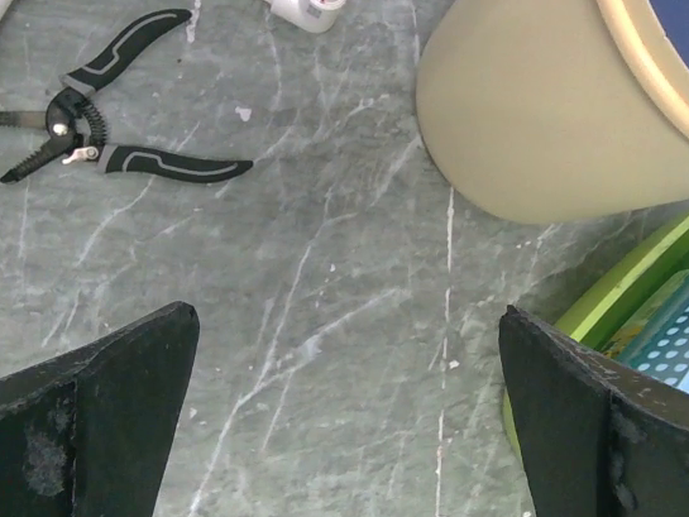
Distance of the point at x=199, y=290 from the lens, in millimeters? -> Roughly 393 mm from the viewpoint.
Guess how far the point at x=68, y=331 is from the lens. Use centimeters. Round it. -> Around 36 cm.
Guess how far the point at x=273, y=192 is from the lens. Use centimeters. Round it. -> About 42 cm from the camera.
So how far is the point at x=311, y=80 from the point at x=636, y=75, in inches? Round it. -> Looks like 10 in.
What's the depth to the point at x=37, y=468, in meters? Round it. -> Maybe 0.08 m.
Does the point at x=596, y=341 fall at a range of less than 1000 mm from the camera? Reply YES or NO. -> YES.
